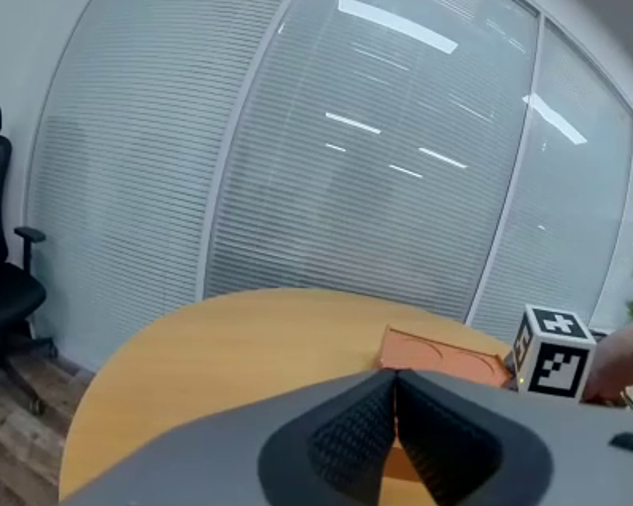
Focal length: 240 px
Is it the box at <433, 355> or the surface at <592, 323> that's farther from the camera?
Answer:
the surface at <592, 323>
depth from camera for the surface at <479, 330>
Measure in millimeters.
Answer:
889 millimeters
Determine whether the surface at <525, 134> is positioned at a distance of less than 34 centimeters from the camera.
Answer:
no
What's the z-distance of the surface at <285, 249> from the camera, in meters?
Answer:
0.868 meters
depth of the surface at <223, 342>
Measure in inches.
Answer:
16.9 inches
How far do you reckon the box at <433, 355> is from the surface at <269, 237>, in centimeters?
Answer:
65.7 centimeters
